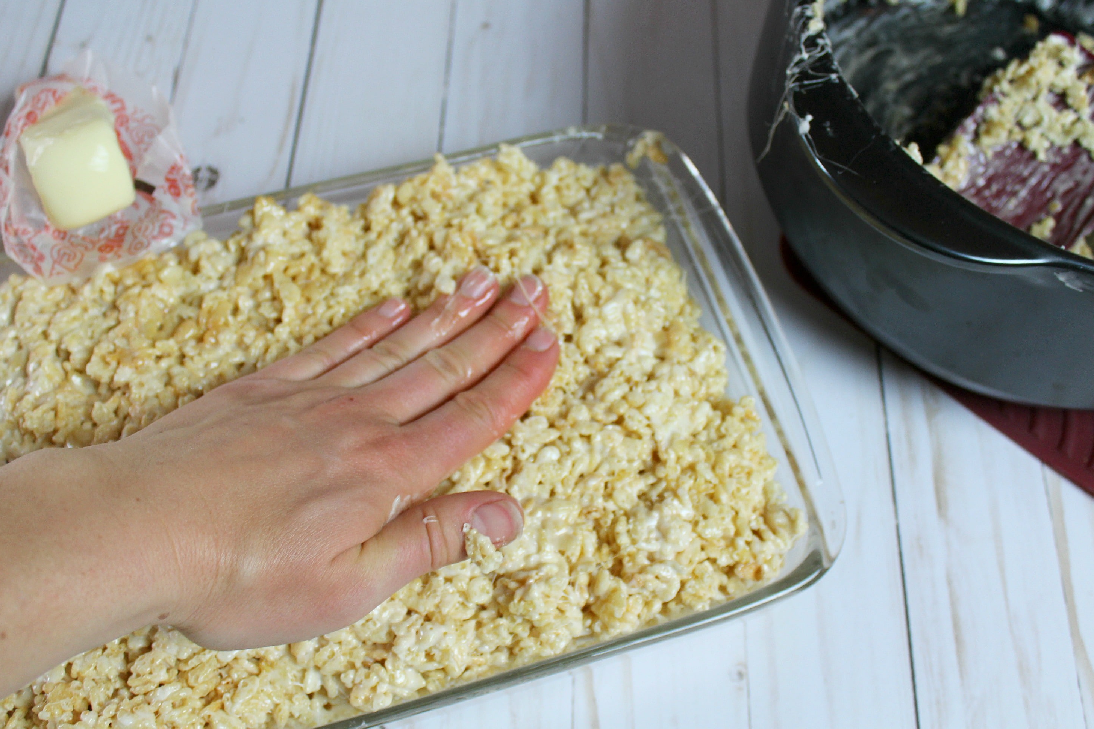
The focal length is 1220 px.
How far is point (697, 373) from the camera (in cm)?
42.2
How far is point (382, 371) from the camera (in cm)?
40.9
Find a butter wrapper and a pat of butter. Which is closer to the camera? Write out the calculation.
Butter wrapper: at (141, 159), depth: about 48.8 cm
Pat of butter: at (78, 161), depth: about 44.3 cm
Compare the depths: 44.3 < 48.8
Answer: pat of butter
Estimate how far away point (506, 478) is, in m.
0.401
